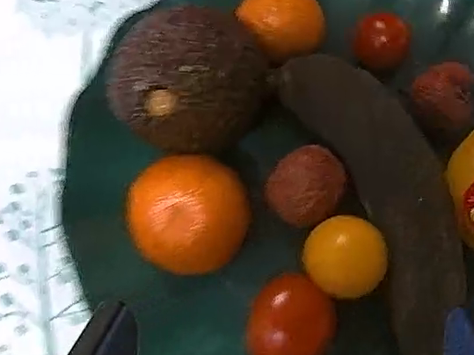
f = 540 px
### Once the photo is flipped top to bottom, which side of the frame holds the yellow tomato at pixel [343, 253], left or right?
Right.

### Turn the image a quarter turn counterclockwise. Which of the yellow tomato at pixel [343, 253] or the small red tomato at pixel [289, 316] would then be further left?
The yellow tomato.

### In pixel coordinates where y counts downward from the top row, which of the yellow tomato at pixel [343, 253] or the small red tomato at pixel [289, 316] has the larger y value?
The small red tomato.

